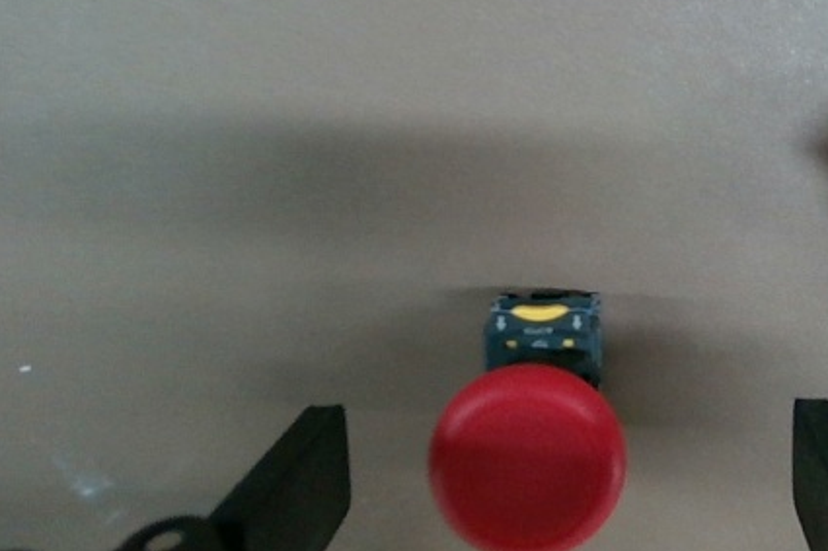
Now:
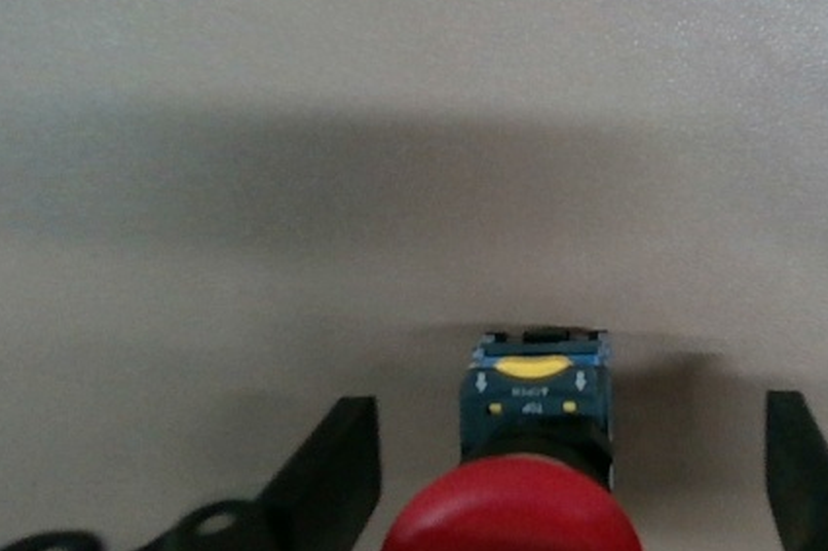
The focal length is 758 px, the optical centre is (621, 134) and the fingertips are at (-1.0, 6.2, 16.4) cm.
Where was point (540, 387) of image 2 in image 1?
[546, 328]
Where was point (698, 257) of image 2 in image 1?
[673, 234]
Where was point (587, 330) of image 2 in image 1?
[582, 291]
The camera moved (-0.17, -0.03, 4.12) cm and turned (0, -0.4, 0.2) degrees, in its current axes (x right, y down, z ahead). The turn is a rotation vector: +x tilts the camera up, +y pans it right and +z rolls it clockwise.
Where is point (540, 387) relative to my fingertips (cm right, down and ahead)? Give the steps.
Match in image 1: (546, 328)
Lens distortion: small
With the camera's turn undone = (546, 328) rotated by (0, 0.4, -0.2) degrees = (552, 328)
Shift in y = 328 - 387 = -59 px
Pixels from centre = 328 - 134 = 194 px
Depth = (focal length * move down - pixels from centre * move ahead) / shift = (758 * (-0.03) - 194 * 4.12) / (-59) = (-22.74 - 799.28) / (-59) = -822.02 / (-59) = 13.9 cm
Right of the camera = (x - centre x) * depth / focal length = (540 - 621) * 13.9 / 758 = -1.5 cm
Down from the camera = (y - centre y) * depth / focal length = (387 - 134) * 13.9 / 758 = 4.6 cm
From the fingertips = (right, down, depth) - fingertips = (-1.5, 4.6, 13.9) - (-1.0, 6.2, 16.4) = (-0.5, -1.6, -2.5) cm
Would closing now pinch that exact spot? maybe
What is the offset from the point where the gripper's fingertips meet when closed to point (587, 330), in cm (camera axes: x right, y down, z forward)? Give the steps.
Match in image 1: (582, 291)
Lens distortion: small
With the camera's turn undone = (582, 291) rotated by (0, 0.4, -0.2) degrees = (588, 291)
Shift in y = 291 - 330 = -39 px
Pixels from centre = 291 - 134 = 157 px
Depth = (focal length * move down - pixels from centre * move ahead) / shift = (758 * (-0.03) - 157 * 4.12) / (-39) = (-22.74 - 646.84) / (-39) = -669.58 / (-39) = 17.2 cm
Right of the camera = (x - centre x) * depth / focal length = (587 - 621) * 17.2 / 758 = -0.8 cm
Down from the camera = (y - centre y) * depth / focal length = (330 - 134) * 17.2 / 758 = 4.4 cm
From the fingertips = (right, down, depth) - fingertips = (-0.8, 4.4, 17.2) - (-1.0, 6.2, 16.4) = (0.2, -1.8, 0.8) cm
Would closing now pinch that exact spot? maybe
